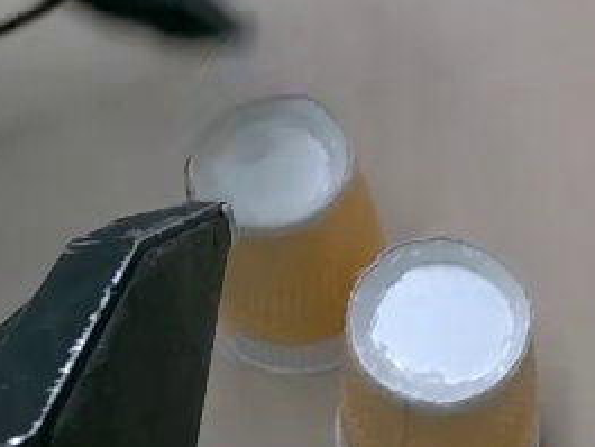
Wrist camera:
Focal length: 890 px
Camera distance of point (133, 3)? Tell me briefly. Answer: From the viewpoint of this photo, point (133, 3) is 22.1 cm away.
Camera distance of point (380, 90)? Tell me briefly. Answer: From the viewpoint of this photo, point (380, 90) is 40.5 cm away.
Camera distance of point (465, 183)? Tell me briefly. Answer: From the viewpoint of this photo, point (465, 183) is 37.0 cm away.
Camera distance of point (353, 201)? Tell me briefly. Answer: From the viewpoint of this photo, point (353, 201) is 28.7 cm away.
